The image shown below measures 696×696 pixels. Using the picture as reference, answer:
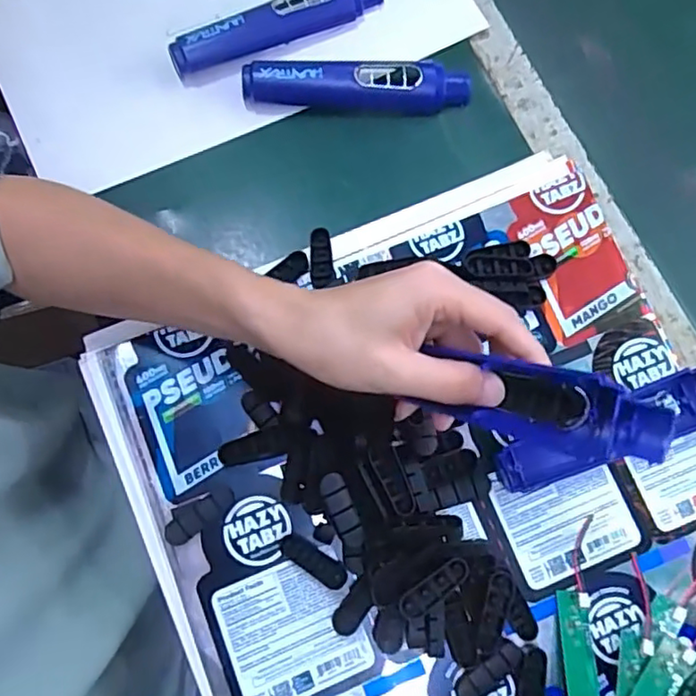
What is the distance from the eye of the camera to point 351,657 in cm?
38.8

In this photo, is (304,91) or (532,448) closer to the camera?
(532,448)

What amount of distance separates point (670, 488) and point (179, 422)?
33.4 centimetres

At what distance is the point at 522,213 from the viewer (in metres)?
0.453

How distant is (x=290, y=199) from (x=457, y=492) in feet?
0.815

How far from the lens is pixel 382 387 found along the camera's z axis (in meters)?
0.313

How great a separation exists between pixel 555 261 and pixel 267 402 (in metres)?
0.224

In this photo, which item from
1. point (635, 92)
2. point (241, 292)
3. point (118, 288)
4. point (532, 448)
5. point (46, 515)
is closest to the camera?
point (241, 292)

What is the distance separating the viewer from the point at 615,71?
1.695ft

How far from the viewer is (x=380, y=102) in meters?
0.474

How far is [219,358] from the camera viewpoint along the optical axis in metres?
0.423

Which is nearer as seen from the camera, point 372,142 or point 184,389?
point 184,389

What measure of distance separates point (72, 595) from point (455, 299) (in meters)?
0.329

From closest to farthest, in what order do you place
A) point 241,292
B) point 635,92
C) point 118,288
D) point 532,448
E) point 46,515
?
point 241,292
point 118,288
point 532,448
point 46,515
point 635,92

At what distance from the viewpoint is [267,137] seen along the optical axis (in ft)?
1.568

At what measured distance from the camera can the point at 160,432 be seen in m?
0.411

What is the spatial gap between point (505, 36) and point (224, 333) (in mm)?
348

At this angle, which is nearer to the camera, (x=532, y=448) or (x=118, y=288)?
(x=118, y=288)

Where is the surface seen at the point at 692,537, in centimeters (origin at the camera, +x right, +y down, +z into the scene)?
(23.0, 12.6, 41.2)

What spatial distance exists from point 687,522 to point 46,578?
0.427 metres

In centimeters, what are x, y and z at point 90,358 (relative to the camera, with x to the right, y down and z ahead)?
(-17.4, 0.7, 41.8)

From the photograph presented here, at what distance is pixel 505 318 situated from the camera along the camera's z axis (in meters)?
0.304

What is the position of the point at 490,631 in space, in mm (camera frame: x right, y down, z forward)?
(88, 174, 379)
